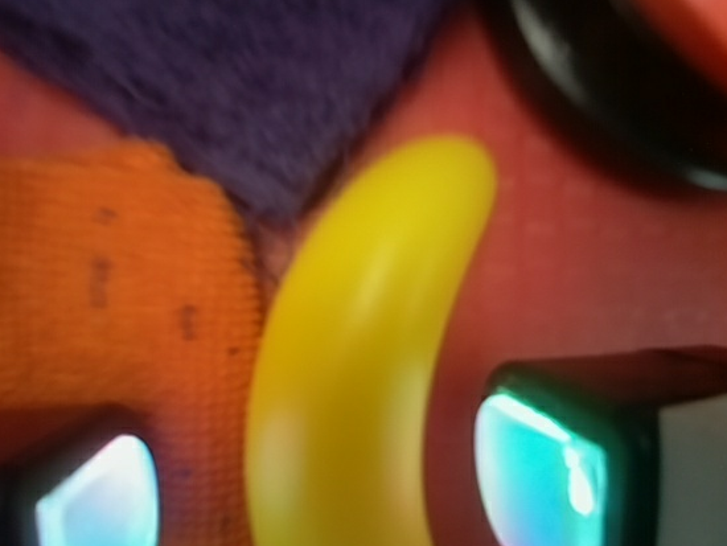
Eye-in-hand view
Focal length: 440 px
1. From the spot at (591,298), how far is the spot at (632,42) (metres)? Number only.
0.045
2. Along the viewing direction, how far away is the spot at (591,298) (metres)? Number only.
0.086
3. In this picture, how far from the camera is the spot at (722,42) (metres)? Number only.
0.060
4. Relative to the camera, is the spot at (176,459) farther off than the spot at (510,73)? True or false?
False
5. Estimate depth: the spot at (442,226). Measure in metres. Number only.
0.065
